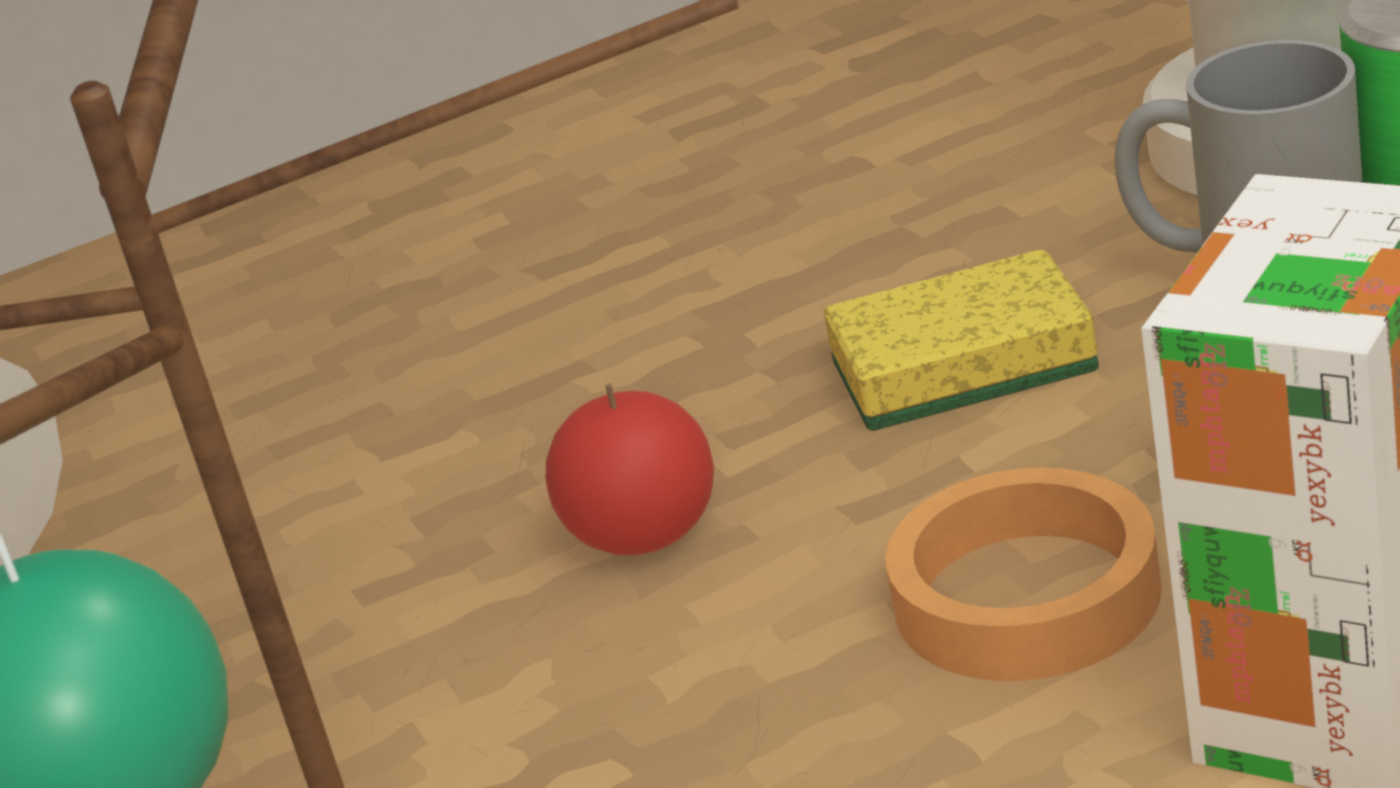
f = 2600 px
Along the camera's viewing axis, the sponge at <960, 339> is 104.8cm out.
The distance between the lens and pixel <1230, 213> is 80.7cm.
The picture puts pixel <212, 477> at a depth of 67.9cm.
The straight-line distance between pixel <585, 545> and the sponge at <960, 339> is 17.3cm.
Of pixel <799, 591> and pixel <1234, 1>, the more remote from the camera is pixel <1234, 1>.
